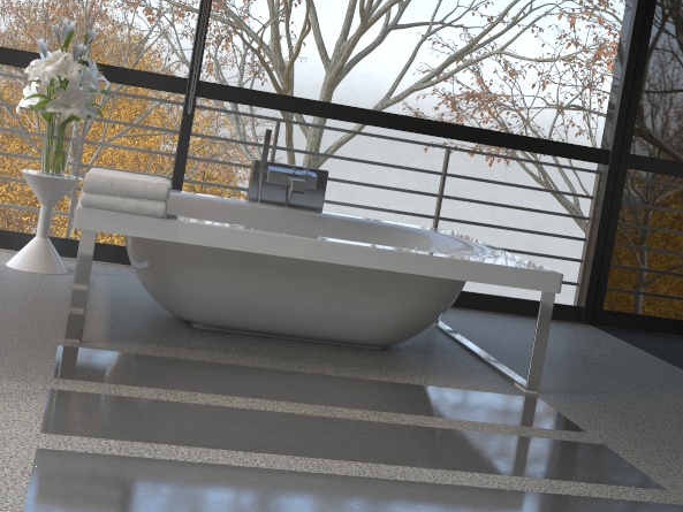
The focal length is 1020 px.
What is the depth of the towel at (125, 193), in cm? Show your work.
Edge pixels: (82, 186), (168, 198)
Physical span ≈ 33.4 cm
Apparent span = sqrt((168 - 82)^2 + (198 - 186)^2) = 87 px
Distance from the camera = focal length * physical span / apparent span = 1020 * 33.4 / 87 = 391.6 cm
